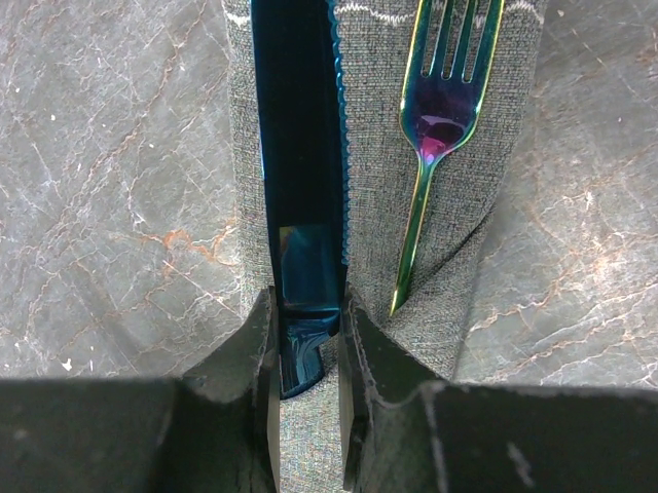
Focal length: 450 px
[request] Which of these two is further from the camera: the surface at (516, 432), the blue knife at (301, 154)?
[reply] the blue knife at (301, 154)
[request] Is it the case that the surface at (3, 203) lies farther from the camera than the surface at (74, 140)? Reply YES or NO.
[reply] YES
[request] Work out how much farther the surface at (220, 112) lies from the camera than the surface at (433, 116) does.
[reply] 0.042m
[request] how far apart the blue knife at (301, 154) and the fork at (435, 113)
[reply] 0.059m
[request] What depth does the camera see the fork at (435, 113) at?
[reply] 0.145m
